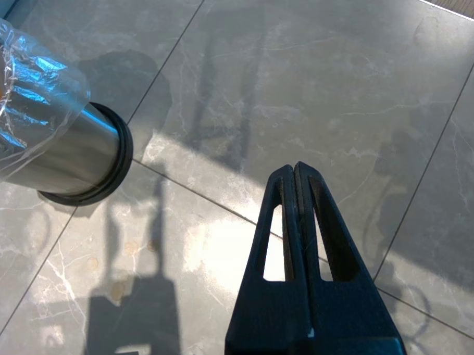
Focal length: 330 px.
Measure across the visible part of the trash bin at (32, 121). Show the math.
Actual size ≈ 23.5 cm
Edge pixels: (32, 38), (32, 187)
Apparent size = 187 - 38 = 149 px
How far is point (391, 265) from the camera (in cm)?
61.1
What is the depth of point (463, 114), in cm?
65.2
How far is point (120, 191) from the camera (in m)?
0.681
